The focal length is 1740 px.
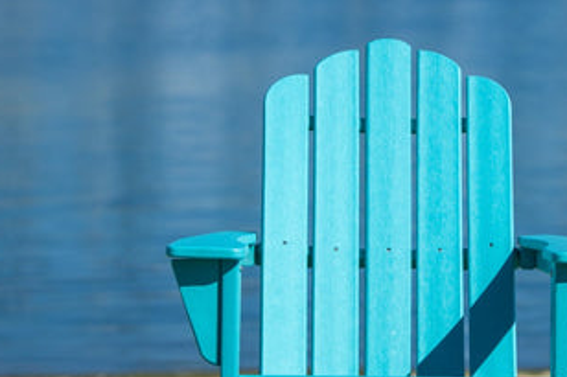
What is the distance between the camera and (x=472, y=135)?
3887mm

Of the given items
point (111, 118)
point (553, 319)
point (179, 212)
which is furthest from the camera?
point (111, 118)

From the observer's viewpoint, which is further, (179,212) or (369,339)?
(179,212)

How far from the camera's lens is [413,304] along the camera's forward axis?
4.03 m

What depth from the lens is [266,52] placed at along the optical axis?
24.7m

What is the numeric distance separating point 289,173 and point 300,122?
0.41ft

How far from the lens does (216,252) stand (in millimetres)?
3457

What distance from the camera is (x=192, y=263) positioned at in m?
3.51

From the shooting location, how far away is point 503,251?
3.81m

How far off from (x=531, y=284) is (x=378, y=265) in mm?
5090

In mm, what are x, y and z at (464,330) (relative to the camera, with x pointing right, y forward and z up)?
(401, 3831, -314)

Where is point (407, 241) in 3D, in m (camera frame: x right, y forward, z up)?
(0.27, 3.84, -0.12)

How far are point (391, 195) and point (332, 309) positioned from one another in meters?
0.29

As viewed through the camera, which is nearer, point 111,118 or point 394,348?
point 394,348

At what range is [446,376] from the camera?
12.6ft

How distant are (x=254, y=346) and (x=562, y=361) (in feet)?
13.6

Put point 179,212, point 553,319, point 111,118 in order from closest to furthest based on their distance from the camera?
point 553,319
point 179,212
point 111,118

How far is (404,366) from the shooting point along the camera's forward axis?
3.82 m

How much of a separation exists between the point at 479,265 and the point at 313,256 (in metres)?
0.37

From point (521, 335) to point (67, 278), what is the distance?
248 cm

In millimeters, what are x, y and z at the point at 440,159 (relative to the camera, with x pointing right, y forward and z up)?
(351, 3876, 66)

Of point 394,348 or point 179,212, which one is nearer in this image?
point 394,348

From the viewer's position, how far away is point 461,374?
3.82 metres
